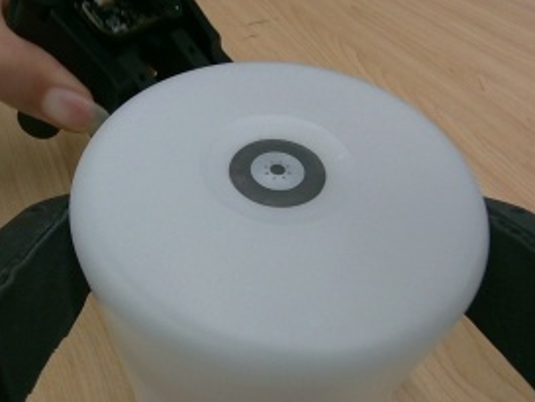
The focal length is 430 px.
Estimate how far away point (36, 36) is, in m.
0.146
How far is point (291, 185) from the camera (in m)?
0.074
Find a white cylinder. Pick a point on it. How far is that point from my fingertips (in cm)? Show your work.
Where the fingertips would meet: pixel (266, 210), depth ≈ 11.2 cm
White cylinder: pixel (281, 220), depth ≈ 6.8 cm
Forward = object depth - fingertip depth = 6.8 - 11.2 = -4.4 cm
Right of the fingertips ≈ -0.1 cm
Down from the fingertips ≈ -0.1 cm
Distance = √(forward² + right² + down²) = √((-4.4)² + (-0.1)² + (-0.1)²) = 4.4 cm
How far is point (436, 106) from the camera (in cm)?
30.2
